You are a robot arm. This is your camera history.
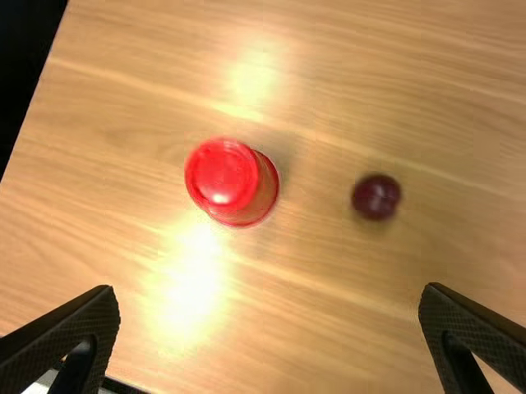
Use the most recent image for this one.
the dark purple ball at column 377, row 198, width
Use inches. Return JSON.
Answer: {"estimate_in": 1.8}
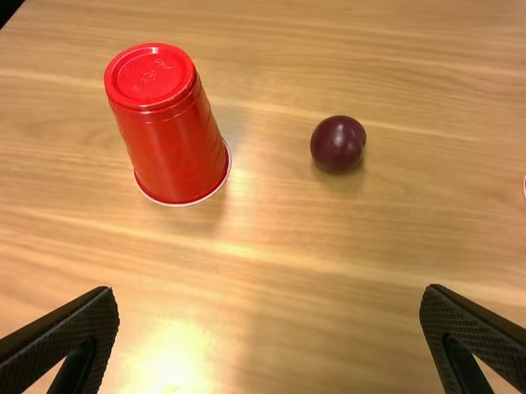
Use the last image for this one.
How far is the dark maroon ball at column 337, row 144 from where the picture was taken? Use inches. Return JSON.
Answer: {"estimate_in": 11.1}
